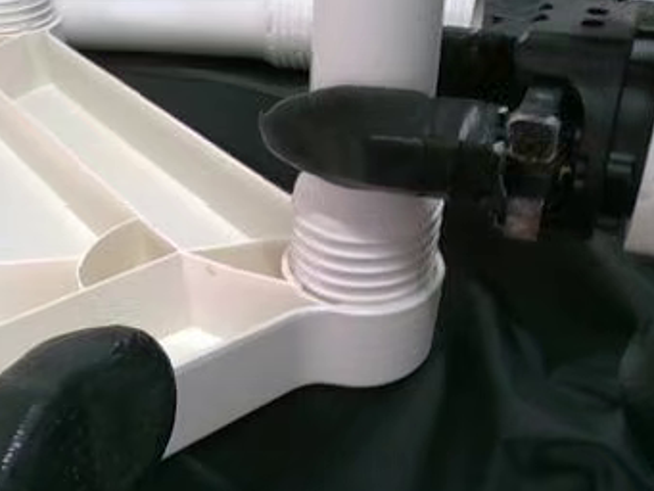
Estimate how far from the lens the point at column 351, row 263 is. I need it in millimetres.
about 215 millimetres
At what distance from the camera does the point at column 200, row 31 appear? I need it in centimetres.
about 43.3 centimetres
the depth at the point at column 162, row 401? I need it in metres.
about 0.099 metres
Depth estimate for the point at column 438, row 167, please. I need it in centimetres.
about 18.1 centimetres
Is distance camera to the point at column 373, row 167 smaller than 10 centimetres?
no
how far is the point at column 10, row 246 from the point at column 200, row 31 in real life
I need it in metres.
about 0.191 metres
